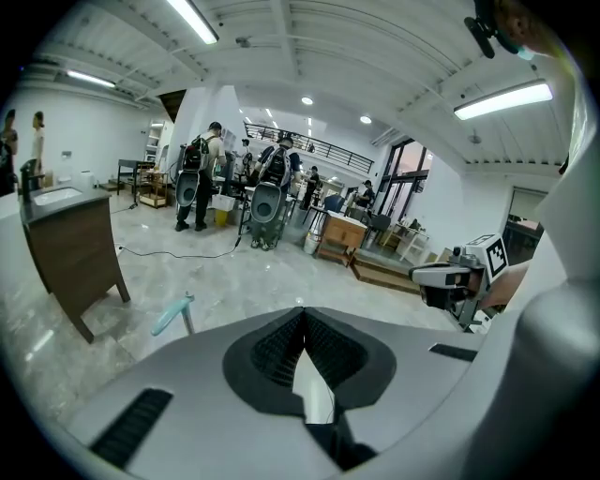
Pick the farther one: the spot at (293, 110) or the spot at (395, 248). spot at (293, 110)
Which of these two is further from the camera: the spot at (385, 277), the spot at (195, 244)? spot at (385, 277)
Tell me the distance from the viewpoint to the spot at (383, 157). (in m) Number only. 5.54
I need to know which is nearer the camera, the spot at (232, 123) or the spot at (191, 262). spot at (191, 262)
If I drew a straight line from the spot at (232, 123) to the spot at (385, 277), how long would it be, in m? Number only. 5.48
